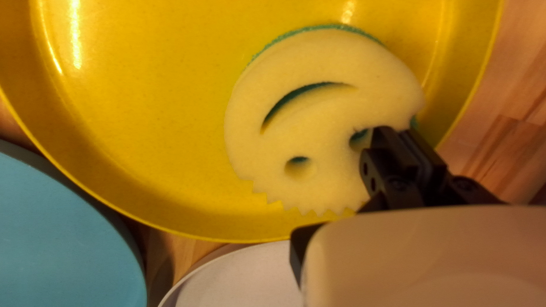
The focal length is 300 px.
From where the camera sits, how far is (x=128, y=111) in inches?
7.16

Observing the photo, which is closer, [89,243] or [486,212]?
[486,212]

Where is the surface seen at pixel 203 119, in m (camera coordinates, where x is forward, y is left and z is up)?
(0.187, 0.041, 0.020)

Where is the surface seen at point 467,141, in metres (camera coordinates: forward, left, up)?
(0.208, -0.136, 0.007)

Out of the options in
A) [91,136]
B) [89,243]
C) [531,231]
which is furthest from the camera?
[89,243]

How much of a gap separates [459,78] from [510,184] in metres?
0.118

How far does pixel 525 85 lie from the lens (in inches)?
7.51

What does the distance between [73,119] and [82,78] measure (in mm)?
26

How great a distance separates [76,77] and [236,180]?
113mm

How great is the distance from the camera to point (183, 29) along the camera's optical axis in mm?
162

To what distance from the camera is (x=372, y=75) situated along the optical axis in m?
0.137

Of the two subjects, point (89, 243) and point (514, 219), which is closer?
point (514, 219)

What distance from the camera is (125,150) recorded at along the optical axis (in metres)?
0.194

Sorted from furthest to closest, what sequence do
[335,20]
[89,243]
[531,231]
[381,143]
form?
1. [89,243]
2. [335,20]
3. [381,143]
4. [531,231]

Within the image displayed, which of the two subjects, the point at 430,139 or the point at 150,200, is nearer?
the point at 430,139

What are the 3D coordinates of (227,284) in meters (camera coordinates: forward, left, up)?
(0.261, 0.037, -0.115)

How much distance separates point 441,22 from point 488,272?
14.8 cm

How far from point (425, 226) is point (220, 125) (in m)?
0.139

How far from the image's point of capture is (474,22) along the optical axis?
154mm

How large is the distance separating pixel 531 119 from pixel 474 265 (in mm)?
196

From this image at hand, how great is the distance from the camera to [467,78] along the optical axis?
0.163 meters

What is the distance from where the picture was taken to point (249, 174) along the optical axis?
16.5 cm

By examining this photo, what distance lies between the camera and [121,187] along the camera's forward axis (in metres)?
0.195
